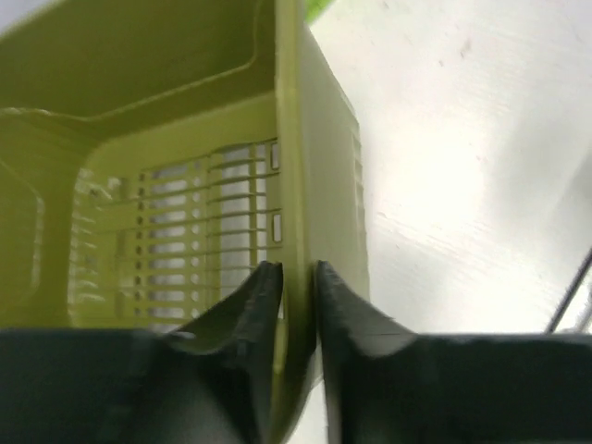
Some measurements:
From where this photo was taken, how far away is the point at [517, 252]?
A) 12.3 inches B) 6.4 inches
A) 12.3 inches

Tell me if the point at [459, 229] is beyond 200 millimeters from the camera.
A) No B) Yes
B) Yes

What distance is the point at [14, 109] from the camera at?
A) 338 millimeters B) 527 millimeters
A) 338 millimeters

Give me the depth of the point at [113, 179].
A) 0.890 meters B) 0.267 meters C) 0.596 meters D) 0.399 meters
D) 0.399 meters

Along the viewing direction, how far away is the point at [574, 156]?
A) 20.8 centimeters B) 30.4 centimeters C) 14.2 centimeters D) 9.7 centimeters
B) 30.4 centimeters

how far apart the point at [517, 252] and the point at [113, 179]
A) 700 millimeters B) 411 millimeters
B) 411 millimeters

